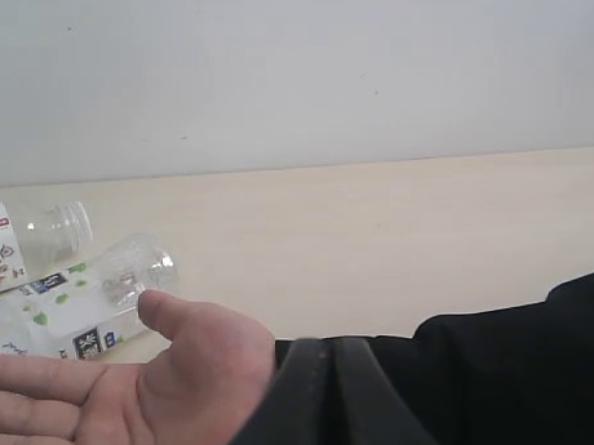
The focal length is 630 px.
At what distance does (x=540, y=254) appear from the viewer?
476mm

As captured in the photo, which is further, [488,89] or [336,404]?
[488,89]

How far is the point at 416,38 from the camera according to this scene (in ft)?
1.854

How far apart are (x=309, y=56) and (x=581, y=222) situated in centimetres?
27.3

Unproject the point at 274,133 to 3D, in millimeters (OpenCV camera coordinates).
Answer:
(-21, -85, 607)

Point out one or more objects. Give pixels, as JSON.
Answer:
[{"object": "black-sleeved forearm", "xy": [561, 401]}]

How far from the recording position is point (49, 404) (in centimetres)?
25.2

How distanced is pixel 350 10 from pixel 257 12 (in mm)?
80

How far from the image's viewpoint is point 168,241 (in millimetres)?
516

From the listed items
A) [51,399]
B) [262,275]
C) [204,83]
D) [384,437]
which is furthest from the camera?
[204,83]

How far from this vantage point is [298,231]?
0.519 meters

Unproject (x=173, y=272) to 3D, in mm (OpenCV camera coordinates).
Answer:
(-90, 37, 470)

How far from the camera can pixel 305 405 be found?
0.091 metres

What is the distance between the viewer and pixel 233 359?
0.784 ft

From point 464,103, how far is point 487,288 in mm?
236

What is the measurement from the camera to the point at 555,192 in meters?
0.564

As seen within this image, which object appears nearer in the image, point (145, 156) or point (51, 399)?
point (51, 399)

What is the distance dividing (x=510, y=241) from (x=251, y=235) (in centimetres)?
20.7
